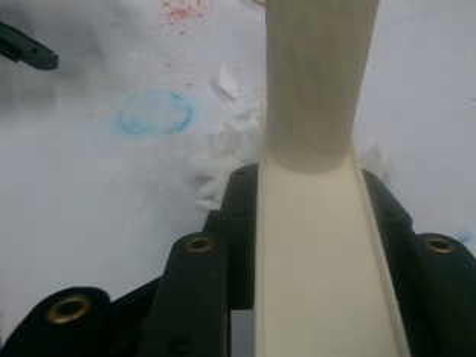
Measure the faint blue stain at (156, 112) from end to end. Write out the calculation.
True span ≈ 5.0 cm
Edges: (118, 112), (192, 112)
Apparent span = 192 - 118 = 74 px
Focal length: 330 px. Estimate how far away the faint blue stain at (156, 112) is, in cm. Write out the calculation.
Depth = focal length · true span / apparent span = 330 · 5.0 / 74 = 22.3 cm
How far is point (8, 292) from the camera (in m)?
0.153
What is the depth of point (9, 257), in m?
0.163
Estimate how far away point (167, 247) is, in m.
0.172
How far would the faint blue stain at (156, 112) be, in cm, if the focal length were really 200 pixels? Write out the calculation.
Depth = focal length · true span / apparent span = 200 · 5.0 / 74 = 13.5 cm
